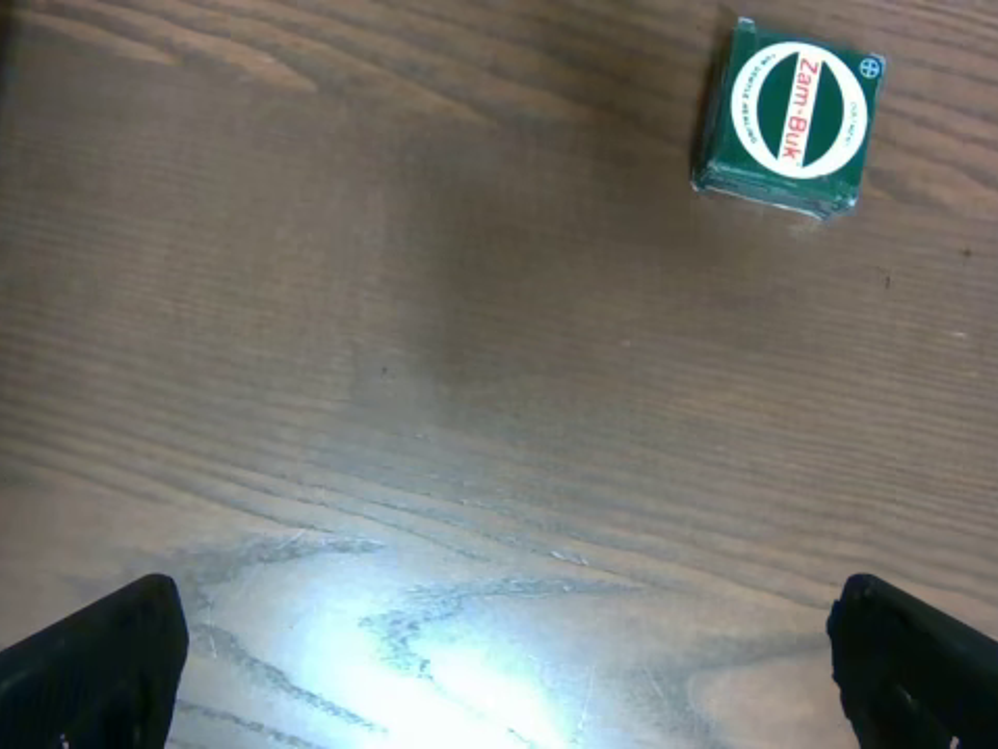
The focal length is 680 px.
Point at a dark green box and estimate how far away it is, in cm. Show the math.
Position in the image: (791, 121)
Endpoints: (771, 203), (810, 41)
Apparent span = sqrt((810 - 771)^2 + (203 - 41)^2) = 167 px
True span ≈ 6.5 cm
Depth = focal length * true span / apparent span = 680 * 6.5 / 167 = 26.5 cm
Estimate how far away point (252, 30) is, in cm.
28.9
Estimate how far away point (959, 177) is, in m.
0.294
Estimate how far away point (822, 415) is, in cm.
28.5
